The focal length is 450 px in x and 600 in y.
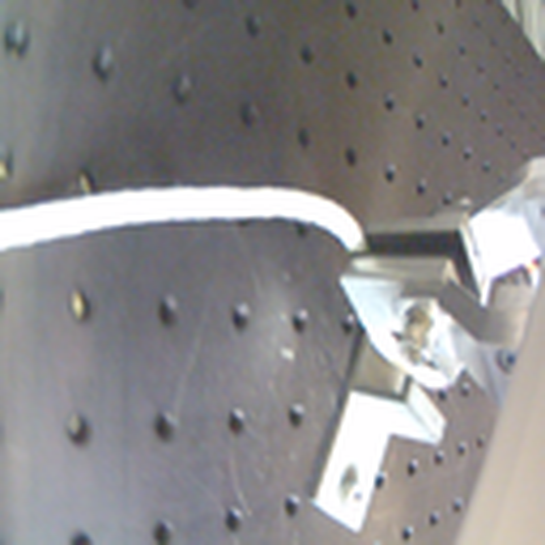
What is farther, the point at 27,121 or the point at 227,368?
the point at 227,368

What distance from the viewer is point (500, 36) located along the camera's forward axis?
11.33 inches

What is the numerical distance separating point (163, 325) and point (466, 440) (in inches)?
7.37

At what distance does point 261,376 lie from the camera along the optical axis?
145 mm

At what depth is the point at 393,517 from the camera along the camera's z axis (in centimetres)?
18.8

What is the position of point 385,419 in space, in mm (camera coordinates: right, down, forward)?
(46, 44, 170)

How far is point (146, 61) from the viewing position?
123mm

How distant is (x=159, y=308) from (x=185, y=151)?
0.036 m

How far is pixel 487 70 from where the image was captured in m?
0.267

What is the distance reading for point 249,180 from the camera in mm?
144

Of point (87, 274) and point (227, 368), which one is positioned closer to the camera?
point (87, 274)

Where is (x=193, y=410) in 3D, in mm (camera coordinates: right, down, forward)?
(-22, 31, 129)

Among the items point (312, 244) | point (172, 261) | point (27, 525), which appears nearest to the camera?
point (27, 525)

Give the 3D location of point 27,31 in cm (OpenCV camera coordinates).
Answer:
(-6.4, -4.8, 10.2)

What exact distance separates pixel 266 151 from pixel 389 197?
0.068 m

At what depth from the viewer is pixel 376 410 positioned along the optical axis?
168mm

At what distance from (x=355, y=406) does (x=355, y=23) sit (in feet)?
0.398

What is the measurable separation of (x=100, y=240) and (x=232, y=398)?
0.055m

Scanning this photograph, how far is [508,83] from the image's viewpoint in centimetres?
29.2

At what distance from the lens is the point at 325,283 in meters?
0.164

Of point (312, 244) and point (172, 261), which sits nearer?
point (172, 261)

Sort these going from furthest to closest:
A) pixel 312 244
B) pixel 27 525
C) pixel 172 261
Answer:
pixel 312 244
pixel 172 261
pixel 27 525

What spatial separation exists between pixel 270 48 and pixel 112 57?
0.192ft
